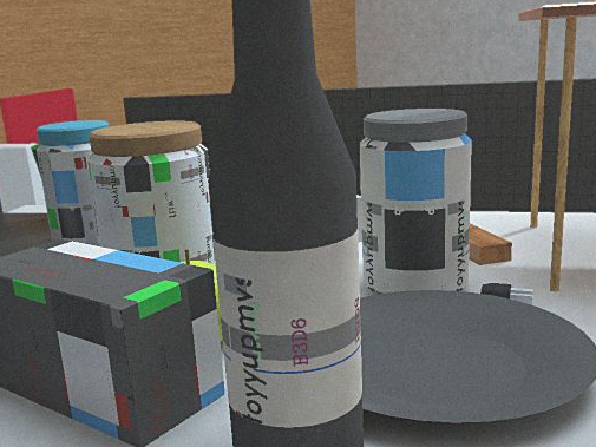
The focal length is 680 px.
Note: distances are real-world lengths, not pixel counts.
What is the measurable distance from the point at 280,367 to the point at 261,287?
3.4cm

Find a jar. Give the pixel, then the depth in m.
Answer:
[416,199], 0.476 m

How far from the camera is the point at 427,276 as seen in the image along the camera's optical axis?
49.0 centimetres

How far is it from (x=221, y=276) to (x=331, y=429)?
0.078m

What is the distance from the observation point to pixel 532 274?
548 millimetres

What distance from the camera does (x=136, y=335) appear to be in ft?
1.060

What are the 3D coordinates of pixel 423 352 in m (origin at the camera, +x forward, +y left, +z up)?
(0.415, -0.076, -0.078)

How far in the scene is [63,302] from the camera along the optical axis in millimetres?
341

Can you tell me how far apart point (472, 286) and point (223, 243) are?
0.312 meters

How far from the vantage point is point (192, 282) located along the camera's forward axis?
1.154 feet

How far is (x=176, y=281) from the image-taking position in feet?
1.137

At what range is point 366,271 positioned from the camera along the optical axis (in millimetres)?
519

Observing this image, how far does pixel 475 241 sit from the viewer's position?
58.7cm

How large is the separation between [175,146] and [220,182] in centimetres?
23.3

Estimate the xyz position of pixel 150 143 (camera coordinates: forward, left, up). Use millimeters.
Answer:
(475, 102, 55)
